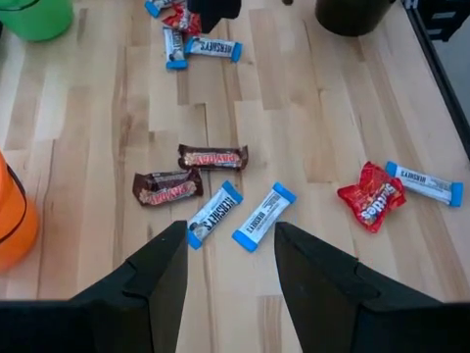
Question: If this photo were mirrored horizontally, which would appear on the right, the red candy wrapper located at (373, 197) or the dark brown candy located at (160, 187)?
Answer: the dark brown candy

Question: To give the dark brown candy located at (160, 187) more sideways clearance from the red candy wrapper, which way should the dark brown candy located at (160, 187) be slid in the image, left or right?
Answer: left

